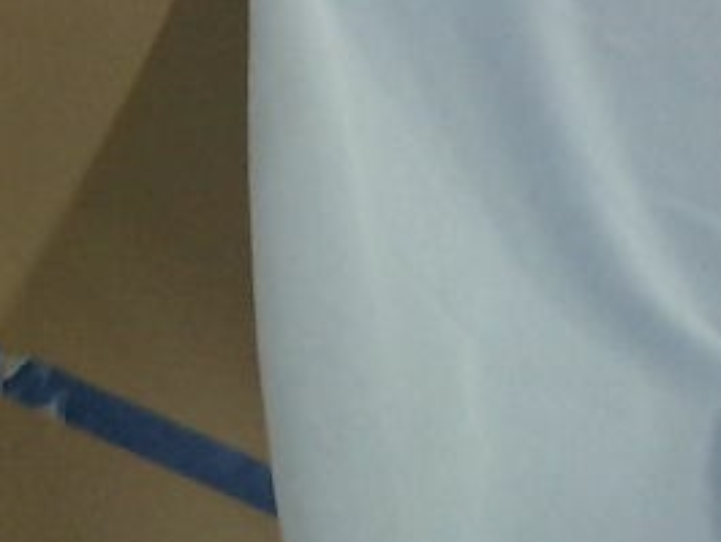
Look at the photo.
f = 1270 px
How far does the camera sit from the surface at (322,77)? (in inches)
about 10.7in
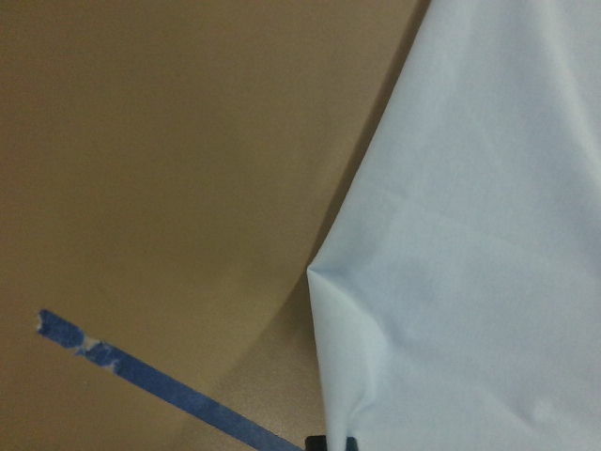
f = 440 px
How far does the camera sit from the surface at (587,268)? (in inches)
about 8.4in
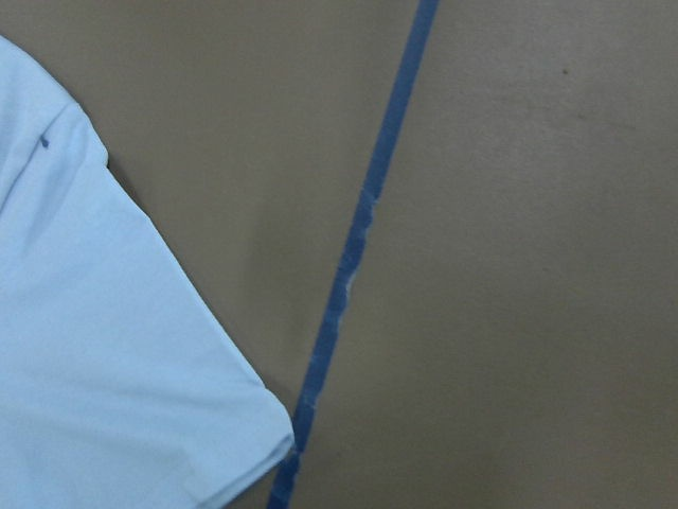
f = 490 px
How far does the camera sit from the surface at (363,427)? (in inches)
about 9.1in
